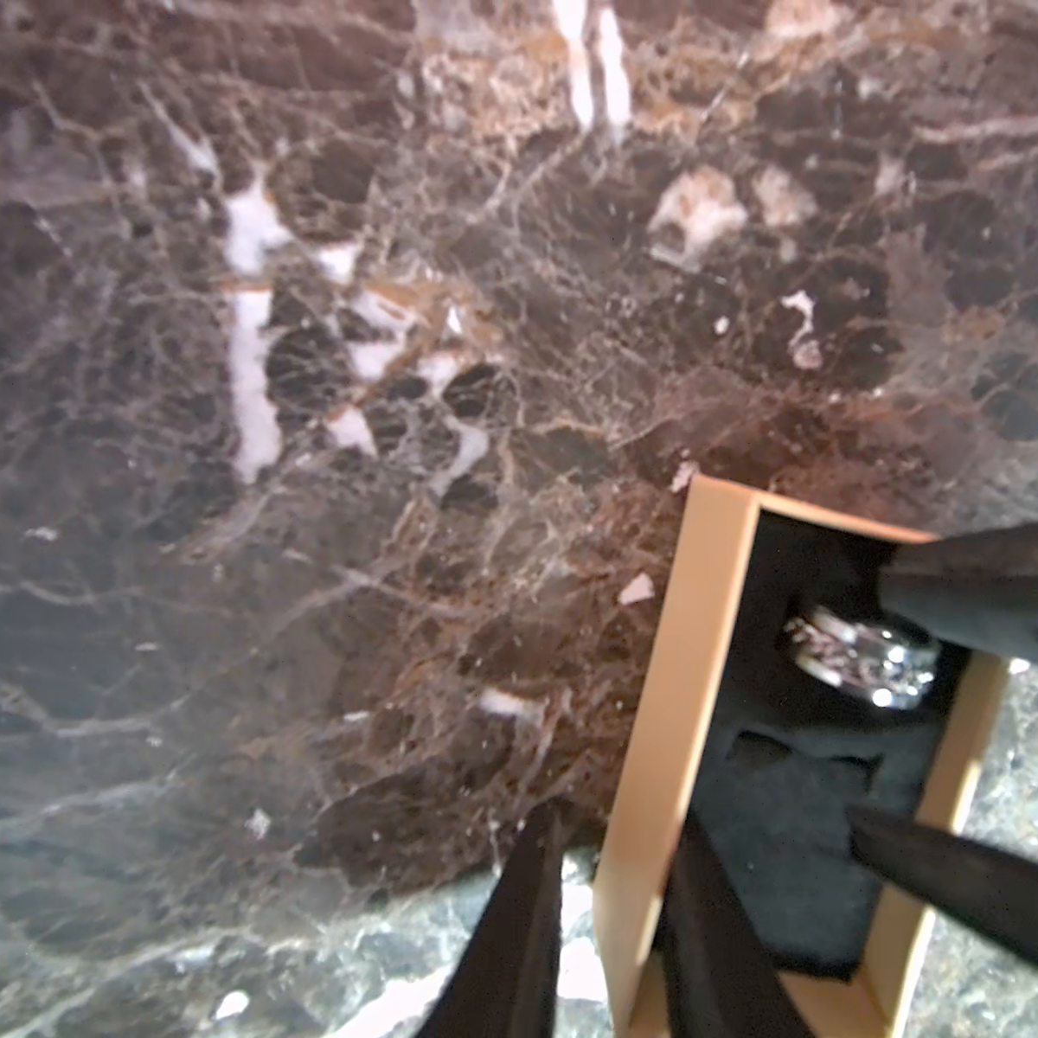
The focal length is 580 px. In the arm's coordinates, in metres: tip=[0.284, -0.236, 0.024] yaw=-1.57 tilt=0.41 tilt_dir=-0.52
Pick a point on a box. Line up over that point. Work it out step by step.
Box: at (687, 682)
Where the gripper would land: (602, 822)
Error right in the image ≈ 0.012 m
Error up in the image ≈ 0.025 m
Image right, in the arm's axes = (cos(yaw), sin(yaw)) = (cos(-1.57), sin(-1.57)) = (0.001, -1.000)
Image up, in the arm's axes = (-sin(yaw), cos(yaw)) = (1.000, 0.001)
Move = error right × image right + error up × image up = 0.012 × (0.001, -1.000) + 0.025 × (1.000, 0.001) = (0.025, -0.012) m
Goal = tip + move = (0.284, -0.236) + (0.025, -0.012) = (0.309, -0.248) m
Distance to move = √(0.025² + (-0.012)²) = 0.028 m
Lined up before moving (within 0.02 m)? 0.028 ≥ 0.02, so no
